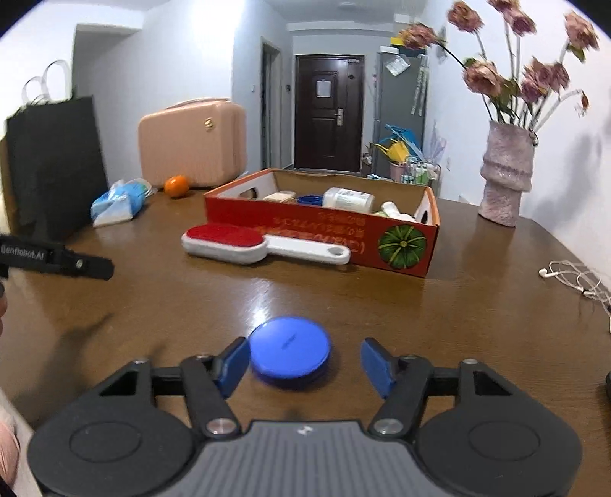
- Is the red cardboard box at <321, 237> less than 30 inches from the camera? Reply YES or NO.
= YES
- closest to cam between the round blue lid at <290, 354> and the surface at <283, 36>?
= round blue lid at <290, 354>
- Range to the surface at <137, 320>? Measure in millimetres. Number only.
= 260
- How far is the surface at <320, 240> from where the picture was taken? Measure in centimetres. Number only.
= 36.5
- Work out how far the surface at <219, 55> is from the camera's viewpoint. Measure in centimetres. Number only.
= 220.5
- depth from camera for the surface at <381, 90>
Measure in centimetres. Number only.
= 253.1
